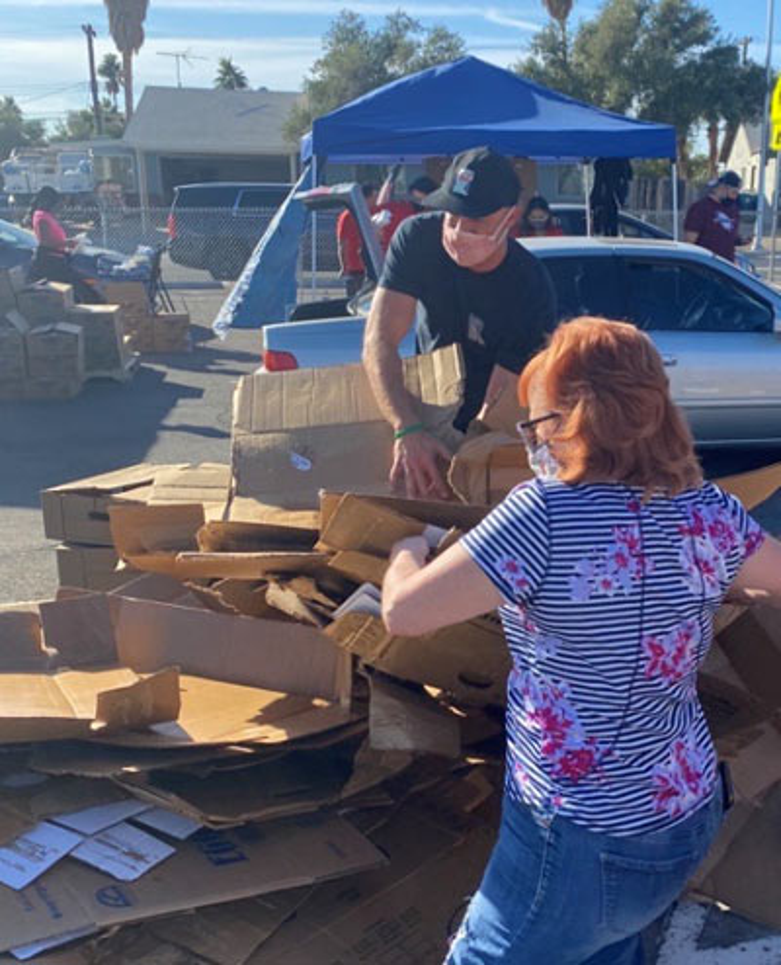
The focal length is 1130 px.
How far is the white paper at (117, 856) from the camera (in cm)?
265.0
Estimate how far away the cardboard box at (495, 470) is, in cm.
292.2
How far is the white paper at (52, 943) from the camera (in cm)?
243.9
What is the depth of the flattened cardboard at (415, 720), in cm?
266.2
